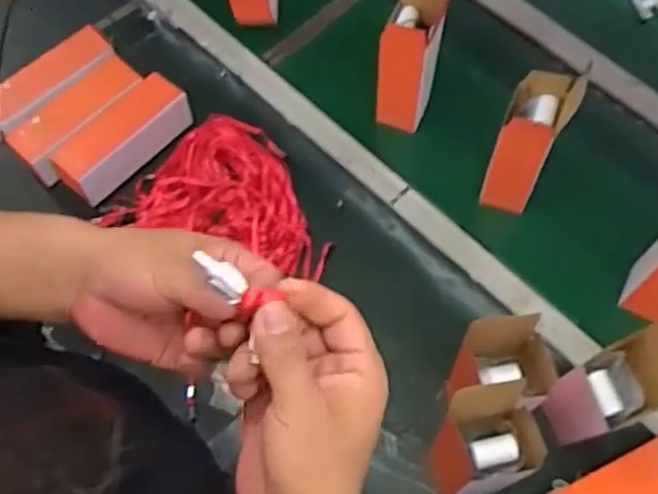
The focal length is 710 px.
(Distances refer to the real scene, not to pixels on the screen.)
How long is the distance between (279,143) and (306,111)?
0.187 feet

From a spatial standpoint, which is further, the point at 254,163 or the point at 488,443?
the point at 254,163

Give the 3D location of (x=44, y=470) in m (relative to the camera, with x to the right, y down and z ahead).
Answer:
(-0.143, 0.113, 0.367)

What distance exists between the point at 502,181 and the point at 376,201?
0.158 meters

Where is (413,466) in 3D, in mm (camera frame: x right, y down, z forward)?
(92, 238, 771)

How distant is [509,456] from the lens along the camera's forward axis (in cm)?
62.0

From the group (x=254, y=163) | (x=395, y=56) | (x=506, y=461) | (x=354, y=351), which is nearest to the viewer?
(x=354, y=351)

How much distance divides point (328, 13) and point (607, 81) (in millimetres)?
430

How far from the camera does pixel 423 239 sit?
0.879 m

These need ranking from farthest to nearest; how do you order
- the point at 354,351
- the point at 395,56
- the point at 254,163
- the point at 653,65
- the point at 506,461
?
the point at 653,65 > the point at 254,163 > the point at 395,56 > the point at 506,461 > the point at 354,351

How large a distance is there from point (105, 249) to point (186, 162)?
0.523m

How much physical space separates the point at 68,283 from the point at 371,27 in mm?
790

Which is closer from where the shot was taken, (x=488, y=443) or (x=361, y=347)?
(x=361, y=347)

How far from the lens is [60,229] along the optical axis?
44.2 centimetres

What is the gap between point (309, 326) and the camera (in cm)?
40.9

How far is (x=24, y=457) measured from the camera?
36.1 cm

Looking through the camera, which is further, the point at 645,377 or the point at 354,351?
the point at 645,377

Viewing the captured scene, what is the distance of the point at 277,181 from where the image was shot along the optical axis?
2.987 ft

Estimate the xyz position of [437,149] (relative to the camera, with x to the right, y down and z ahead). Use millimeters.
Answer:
(167, -149, 1074)

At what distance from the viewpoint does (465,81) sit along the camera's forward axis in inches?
40.19

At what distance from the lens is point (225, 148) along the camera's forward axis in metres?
0.925

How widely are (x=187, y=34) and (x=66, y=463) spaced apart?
2.560 ft

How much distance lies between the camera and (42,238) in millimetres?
438
